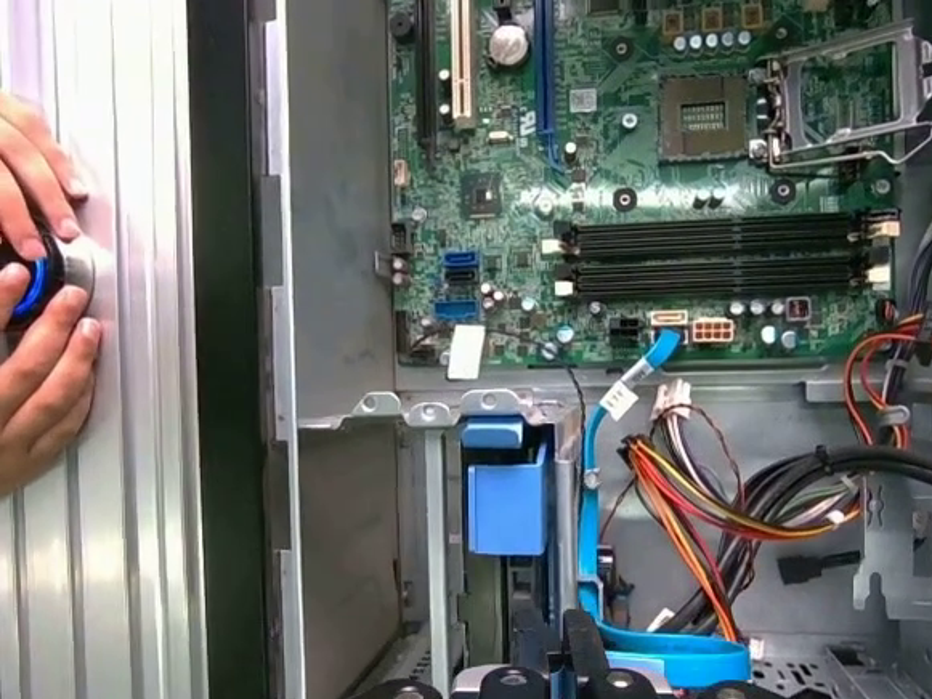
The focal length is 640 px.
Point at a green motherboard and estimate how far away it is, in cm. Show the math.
Position in the image: (575, 217)
Edge pixels: (393, 182), (894, 182)
Apparent span = 894 − 393 = 501 px
Real span ≈ 24.2 cm
Distance = focal length × real span / apparent span = 640 × 24.2 / 501 = 30.9 cm
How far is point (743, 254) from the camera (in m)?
0.303
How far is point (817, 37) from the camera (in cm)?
29.8
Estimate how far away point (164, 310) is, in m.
0.373
